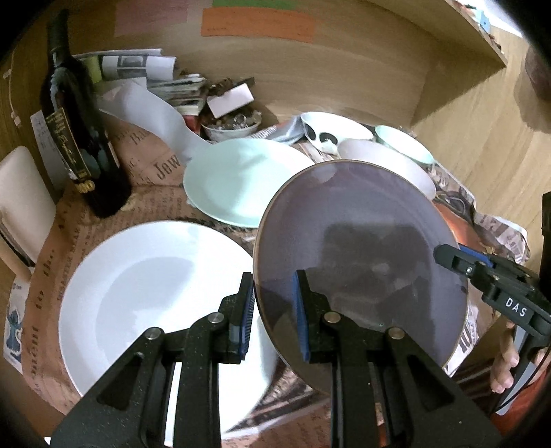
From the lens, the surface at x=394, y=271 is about 15.7 centimetres away.
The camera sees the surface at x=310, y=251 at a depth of 15.1 centimetres.
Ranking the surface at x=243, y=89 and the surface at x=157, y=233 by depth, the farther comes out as the surface at x=243, y=89.
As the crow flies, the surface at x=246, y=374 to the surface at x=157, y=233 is 15.0 centimetres.
